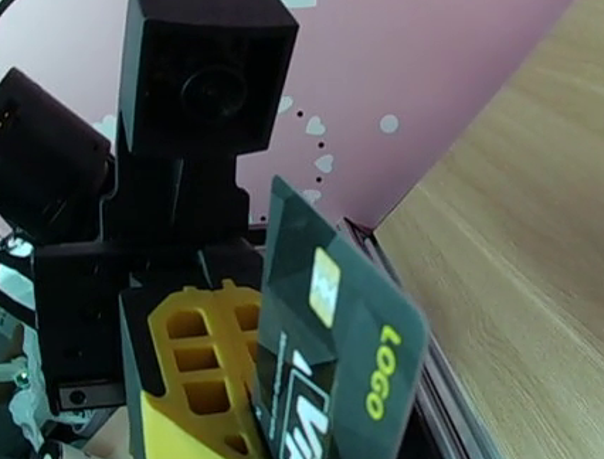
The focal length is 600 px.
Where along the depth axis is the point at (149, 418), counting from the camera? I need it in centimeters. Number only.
13.4
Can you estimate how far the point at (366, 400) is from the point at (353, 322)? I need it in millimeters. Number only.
12
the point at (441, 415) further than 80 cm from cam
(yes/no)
No.
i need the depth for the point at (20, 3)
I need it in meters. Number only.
0.553
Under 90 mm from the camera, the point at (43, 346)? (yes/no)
No.
